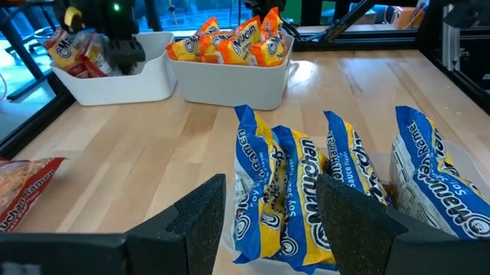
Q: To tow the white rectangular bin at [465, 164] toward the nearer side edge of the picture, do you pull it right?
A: yes
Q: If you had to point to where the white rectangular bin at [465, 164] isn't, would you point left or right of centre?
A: left
